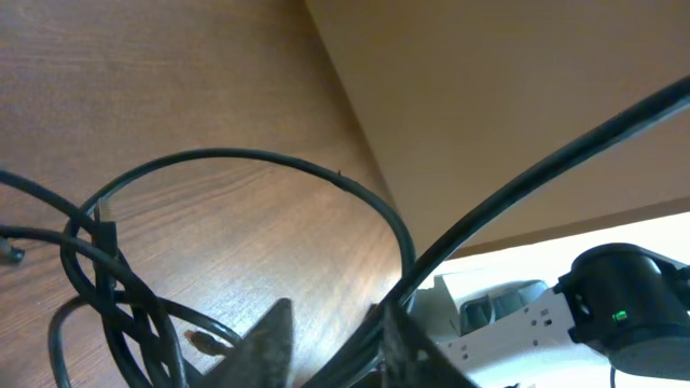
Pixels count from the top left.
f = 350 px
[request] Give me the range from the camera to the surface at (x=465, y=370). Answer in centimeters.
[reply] 37.4 cm.
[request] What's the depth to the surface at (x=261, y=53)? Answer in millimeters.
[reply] 645 mm.
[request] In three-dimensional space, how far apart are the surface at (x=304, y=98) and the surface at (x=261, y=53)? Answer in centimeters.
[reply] 12.6 cm.
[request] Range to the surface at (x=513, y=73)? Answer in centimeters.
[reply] 80.7 cm.
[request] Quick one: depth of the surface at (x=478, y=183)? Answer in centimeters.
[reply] 90.8 cm.
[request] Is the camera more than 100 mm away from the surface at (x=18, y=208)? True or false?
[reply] True.
